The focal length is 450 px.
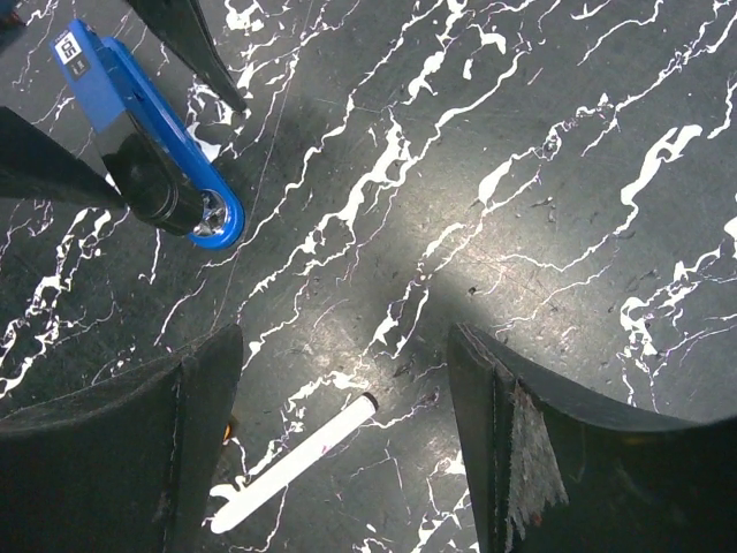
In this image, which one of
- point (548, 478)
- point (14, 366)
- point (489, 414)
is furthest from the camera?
point (14, 366)

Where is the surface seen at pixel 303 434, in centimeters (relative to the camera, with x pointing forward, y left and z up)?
(26.7, 3.9, -9.1)

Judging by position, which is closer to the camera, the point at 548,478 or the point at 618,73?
the point at 548,478

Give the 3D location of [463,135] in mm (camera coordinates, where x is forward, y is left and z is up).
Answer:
(250, -52, 80)

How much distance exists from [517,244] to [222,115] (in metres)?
0.191

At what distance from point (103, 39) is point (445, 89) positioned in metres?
0.215

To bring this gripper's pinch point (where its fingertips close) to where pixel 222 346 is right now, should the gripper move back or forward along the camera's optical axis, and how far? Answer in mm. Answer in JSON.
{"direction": "back", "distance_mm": 20}

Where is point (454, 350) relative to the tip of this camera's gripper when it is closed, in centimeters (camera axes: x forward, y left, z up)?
(-0.4, -3.5, -0.6)

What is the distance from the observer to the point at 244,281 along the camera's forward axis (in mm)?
273

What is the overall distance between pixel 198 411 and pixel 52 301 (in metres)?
0.253

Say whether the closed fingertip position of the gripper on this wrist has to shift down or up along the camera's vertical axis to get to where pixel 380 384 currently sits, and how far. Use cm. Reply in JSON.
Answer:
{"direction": "down", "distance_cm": 4.2}

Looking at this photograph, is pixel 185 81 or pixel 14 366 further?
pixel 14 366

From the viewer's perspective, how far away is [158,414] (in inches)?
3.42

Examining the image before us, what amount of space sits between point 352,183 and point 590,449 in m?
0.218

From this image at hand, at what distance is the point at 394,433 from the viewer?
25.8cm

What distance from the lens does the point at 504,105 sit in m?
0.246

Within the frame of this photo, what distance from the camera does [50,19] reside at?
0.973 feet

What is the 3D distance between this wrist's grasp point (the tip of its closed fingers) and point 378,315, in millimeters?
111

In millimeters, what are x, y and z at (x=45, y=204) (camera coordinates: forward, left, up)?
(298, 215, 51)

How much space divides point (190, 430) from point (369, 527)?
0.194 m

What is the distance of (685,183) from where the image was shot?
0.757 ft

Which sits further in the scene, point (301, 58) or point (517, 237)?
point (301, 58)

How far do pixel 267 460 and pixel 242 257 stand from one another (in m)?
0.123

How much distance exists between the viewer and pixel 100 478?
0.067 metres

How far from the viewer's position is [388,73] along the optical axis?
258mm

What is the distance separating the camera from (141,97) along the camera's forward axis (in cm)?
26.6

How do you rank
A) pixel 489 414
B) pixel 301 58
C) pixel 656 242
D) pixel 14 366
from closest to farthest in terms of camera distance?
1. pixel 489 414
2. pixel 656 242
3. pixel 301 58
4. pixel 14 366
